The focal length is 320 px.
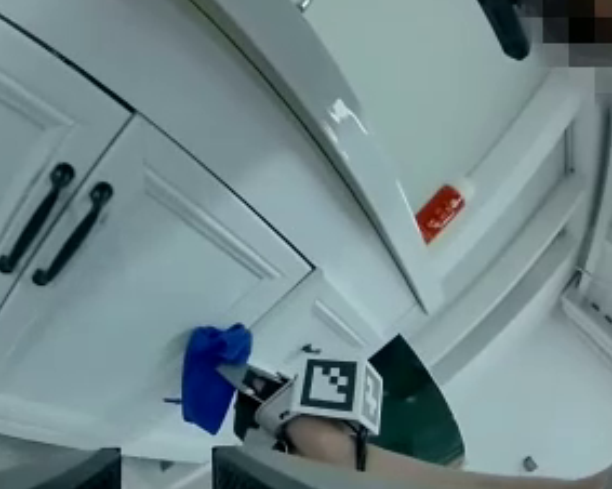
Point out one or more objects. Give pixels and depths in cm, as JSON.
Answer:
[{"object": "blue cloth", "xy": [215, 379], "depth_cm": 38.2}, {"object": "paired black handles", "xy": [37, 217], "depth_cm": 19.9}]

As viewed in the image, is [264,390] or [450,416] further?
[450,416]

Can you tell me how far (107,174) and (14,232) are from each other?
3.98 inches

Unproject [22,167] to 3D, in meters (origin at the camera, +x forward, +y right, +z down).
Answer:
(0.191, -0.215, -0.071)

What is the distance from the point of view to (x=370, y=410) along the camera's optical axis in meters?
0.323

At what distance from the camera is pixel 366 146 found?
0.352 metres

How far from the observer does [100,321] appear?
1.001ft

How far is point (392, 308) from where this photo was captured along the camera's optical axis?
621 millimetres

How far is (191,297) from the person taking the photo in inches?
14.20

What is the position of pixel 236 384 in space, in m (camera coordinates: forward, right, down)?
(0.356, -0.073, 0.163)

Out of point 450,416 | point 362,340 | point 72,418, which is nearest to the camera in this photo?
point 72,418

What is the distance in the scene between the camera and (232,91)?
0.876ft

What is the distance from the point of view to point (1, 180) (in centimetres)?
18.4

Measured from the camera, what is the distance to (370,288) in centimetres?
54.3

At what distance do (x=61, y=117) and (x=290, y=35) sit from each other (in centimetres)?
18.9

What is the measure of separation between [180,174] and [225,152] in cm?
4.6

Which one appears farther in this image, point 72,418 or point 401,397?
point 401,397

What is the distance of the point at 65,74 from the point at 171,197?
140mm
